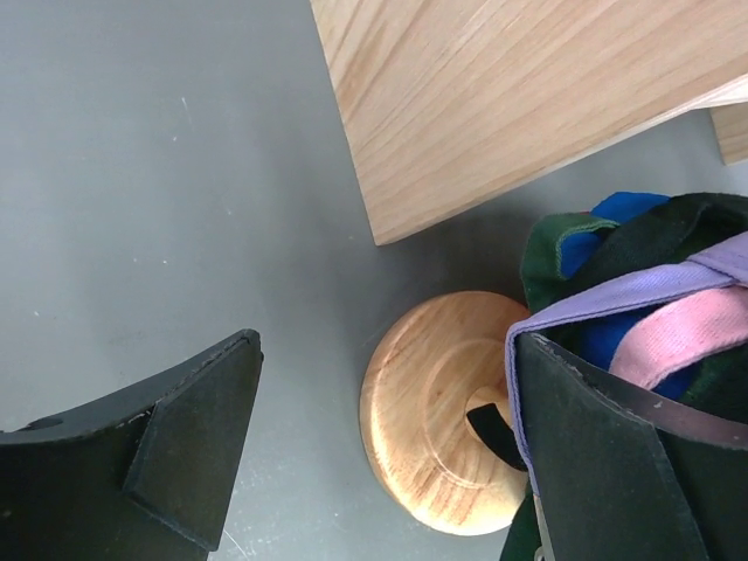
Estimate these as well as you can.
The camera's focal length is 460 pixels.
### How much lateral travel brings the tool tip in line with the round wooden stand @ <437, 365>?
3.5 cm right

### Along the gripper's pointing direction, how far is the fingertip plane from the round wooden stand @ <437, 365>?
6.3 cm

